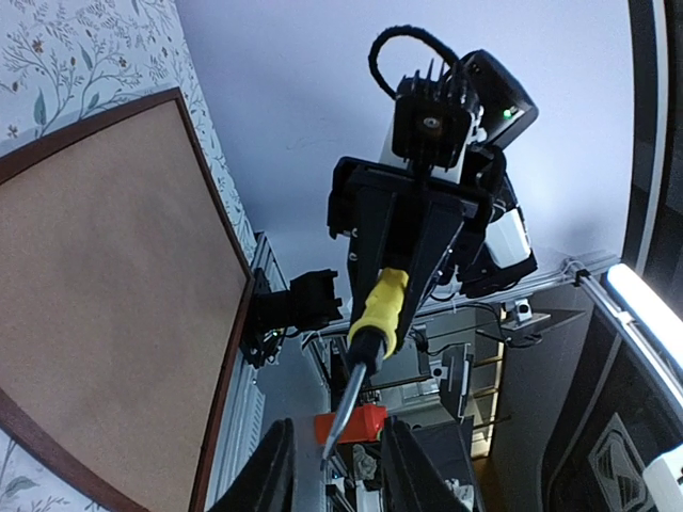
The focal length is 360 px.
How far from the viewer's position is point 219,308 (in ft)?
1.503

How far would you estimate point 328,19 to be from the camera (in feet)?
1.800

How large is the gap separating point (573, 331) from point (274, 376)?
357.3 centimetres

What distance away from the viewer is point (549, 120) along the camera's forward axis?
647 mm

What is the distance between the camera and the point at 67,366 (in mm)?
192

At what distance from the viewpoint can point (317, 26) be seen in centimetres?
55.5

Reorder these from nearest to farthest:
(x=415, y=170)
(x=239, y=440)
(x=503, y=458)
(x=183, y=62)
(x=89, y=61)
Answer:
(x=415, y=170) < (x=89, y=61) < (x=239, y=440) < (x=183, y=62) < (x=503, y=458)

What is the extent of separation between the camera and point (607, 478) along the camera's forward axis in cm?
236.7

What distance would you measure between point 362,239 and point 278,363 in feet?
1.719

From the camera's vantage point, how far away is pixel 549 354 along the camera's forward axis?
3.634m

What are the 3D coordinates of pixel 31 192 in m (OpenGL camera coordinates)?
(-0.210, 0.040, -0.186)

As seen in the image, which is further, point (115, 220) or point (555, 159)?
point (555, 159)

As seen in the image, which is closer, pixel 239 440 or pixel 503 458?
pixel 239 440

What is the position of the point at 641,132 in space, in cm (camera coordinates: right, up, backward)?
(213.0, 82.9, -184.2)

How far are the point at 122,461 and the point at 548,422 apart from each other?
485.5cm

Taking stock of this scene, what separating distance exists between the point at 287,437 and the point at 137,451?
0.238 meters

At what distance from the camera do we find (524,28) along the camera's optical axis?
550 mm

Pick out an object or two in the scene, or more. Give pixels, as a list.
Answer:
- shaft [352,400]
